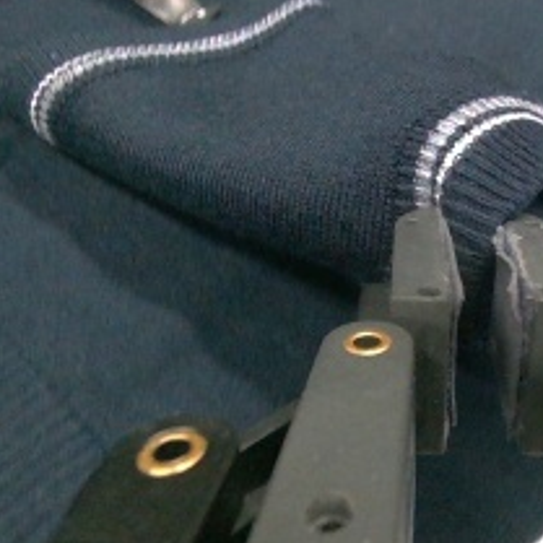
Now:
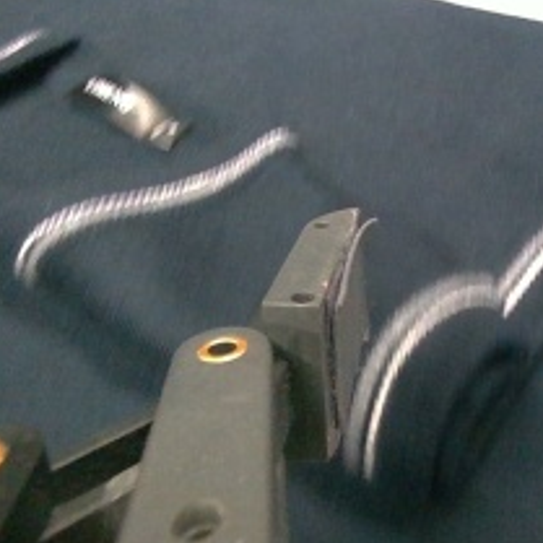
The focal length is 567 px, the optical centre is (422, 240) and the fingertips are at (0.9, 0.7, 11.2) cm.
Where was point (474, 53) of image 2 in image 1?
out of view
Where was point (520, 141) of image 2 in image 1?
out of view
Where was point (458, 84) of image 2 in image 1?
[505, 9]
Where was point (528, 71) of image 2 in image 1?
out of view
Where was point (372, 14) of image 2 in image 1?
out of view
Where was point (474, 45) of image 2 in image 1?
out of view
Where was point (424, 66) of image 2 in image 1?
out of view
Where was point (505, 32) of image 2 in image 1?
out of view
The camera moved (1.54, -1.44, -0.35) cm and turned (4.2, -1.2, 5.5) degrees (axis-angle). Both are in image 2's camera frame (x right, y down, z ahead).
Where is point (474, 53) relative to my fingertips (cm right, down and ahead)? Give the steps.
Same point in image 1: out of view, so can't triangulate
Depth: about 25.8 cm
Right of the camera = (x - centre x) * depth / focal length = (474 - 422) * 25.8 / 567 = 2.4 cm
Down from the camera = (y - centre y) * depth / focal length = (53 - 240) * 25.8 / 567 = -8.5 cm
Offset = (right, down, depth) - fingertips = (2.4, -8.5, 25.8) - (0.9, 0.7, 11.2) = (1.5, -9.2, 14.6) cm
Would the fingertips close on that exact spot? no
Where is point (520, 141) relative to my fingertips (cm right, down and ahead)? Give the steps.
Same point in image 1: out of view, so can't triangulate
Depth: about 21.9 cm
Right of the camera = (x - centre x) * depth / focal length = (520 - 422) * 21.9 / 567 = 3.8 cm
Down from the camera = (y - centre y) * depth / focal length = (141 - 240) * 21.9 / 567 = -3.8 cm
Offset = (right, down, depth) - fingertips = (3.8, -3.8, 21.9) - (0.9, 0.7, 11.2) = (2.9, -4.5, 10.7) cm
Would the fingertips close on that exact spot? no
